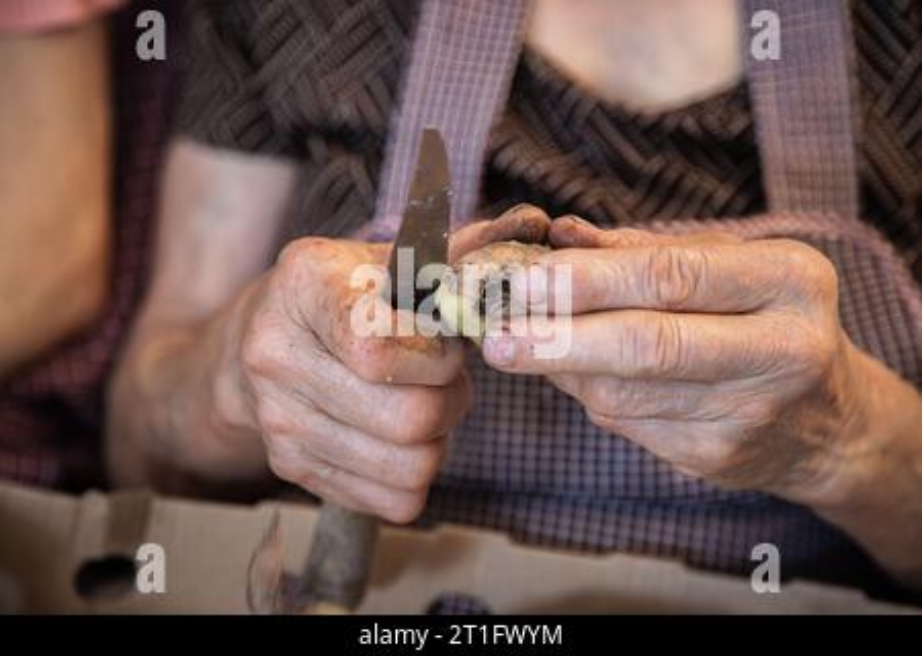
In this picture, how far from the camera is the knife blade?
about 49.5 cm

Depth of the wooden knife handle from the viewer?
about 61.5 cm

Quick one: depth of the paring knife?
about 61.2 cm

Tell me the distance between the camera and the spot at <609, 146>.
about 62.0 cm

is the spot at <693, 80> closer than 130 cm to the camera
yes

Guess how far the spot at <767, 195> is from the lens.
about 61.0 cm

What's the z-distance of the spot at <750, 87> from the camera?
about 59.9 cm

